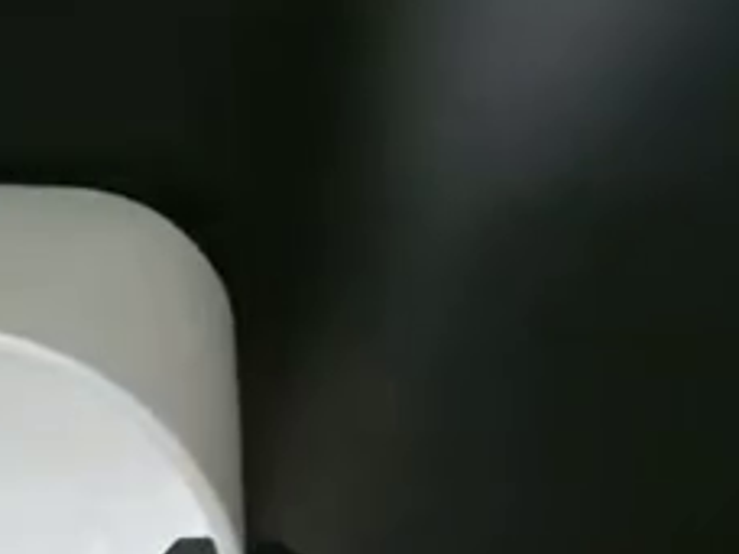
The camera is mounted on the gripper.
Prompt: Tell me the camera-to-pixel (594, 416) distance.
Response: 7.4 in

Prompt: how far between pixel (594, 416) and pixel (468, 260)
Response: 1.4 in

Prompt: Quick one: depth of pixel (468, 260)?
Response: 7.0 in

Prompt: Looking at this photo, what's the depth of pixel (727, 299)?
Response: 7.2 in

